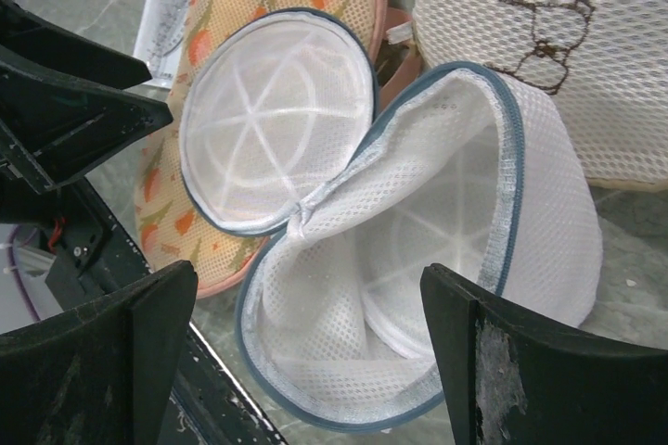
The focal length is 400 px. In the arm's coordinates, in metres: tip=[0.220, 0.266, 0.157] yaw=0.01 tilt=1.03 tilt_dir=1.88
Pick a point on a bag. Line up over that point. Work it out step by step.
Bag: pixel (326, 305)
Going straight down, the gripper lands at: (399, 264)
Offset right in the picture: about -0.037 m
Offset up in the picture: about -0.025 m
Picture right, in the arm's axes = (cos(yaw), sin(yaw)) = (cos(0.01), sin(0.01)) = (1.000, 0.010)
Picture up, in the arm's axes = (-sin(yaw), cos(yaw)) = (-0.010, 1.000)
Move = offset right * picture right + offset up * picture up = -0.037 * (1.000, 0.010) + (-0.025) * (-0.010, 1.000) = (-0.037, -0.025) m
Goal = tip + move = (0.220, 0.266) + (-0.037, -0.025) = (0.183, 0.241) m
Distance to move = sqrt((-0.037)^2 + (-0.025)^2) = 0.045 m
Lined up to begin with (within 0.02 m)? 0.045 >= 0.02, so no
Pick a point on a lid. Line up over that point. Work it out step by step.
Lid: pixel (279, 108)
Going straight down, the gripper lands at: (399, 264)
Offset right in the picture: about -0.065 m
Offset up in the picture: about 0.100 m
Picture right, in the arm's axes = (cos(yaw), sin(yaw)) = (cos(0.01), sin(0.01)) = (1.000, 0.010)
Picture up, in the arm's axes = (-sin(yaw), cos(yaw)) = (-0.010, 1.000)
Move = offset right * picture right + offset up * picture up = -0.065 * (1.000, 0.010) + 0.100 * (-0.010, 1.000) = (-0.066, 0.099) m
Goal = tip + move = (0.220, 0.266) + (-0.066, 0.099) = (0.154, 0.365) m
Distance to move = sqrt((-0.066)^2 + 0.099^2) = 0.119 m
Lined up to begin with (within 0.02 m)? 0.119 >= 0.02, so no
